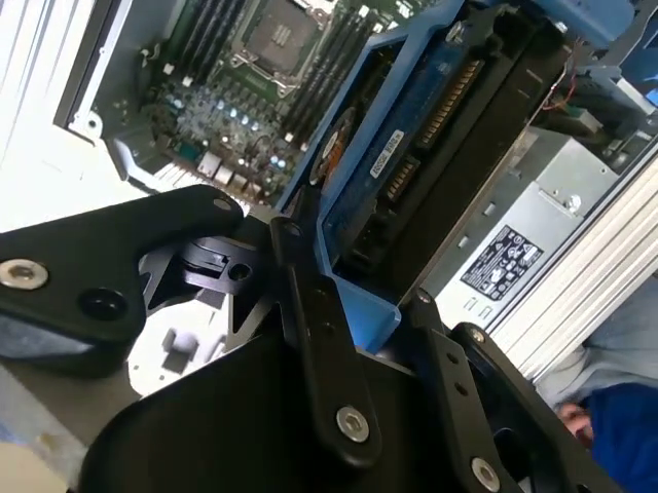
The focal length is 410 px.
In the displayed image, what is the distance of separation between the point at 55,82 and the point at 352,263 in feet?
1.004

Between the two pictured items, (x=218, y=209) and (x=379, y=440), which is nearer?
(x=379, y=440)

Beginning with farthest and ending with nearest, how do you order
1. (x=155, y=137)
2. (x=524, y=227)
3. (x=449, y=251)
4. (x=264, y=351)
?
(x=155, y=137)
(x=449, y=251)
(x=524, y=227)
(x=264, y=351)

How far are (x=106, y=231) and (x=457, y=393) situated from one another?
8.1cm

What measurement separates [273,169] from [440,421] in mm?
422

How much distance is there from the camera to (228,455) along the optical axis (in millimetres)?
61

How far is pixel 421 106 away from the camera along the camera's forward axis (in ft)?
0.391

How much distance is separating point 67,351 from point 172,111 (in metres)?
0.437

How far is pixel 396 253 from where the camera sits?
0.391 feet

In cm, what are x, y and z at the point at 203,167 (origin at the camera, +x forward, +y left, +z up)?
(44.8, 13.7, 8.4)

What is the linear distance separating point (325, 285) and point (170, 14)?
1.352ft

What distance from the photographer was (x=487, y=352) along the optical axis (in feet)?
0.370

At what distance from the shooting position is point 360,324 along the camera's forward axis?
0.115 meters

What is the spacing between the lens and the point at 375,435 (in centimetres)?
6.7

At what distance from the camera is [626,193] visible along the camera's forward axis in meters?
0.351

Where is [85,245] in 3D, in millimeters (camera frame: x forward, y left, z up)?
(76, 46, 0)

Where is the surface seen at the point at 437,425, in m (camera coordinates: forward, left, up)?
(0.080, -0.022, -0.036)

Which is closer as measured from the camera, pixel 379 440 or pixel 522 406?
pixel 379 440

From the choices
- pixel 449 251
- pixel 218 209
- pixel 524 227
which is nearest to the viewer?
pixel 218 209

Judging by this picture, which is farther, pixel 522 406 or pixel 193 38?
pixel 193 38

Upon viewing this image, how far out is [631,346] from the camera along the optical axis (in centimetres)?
93.2

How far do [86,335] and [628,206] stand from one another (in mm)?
430

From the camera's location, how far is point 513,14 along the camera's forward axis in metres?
0.103
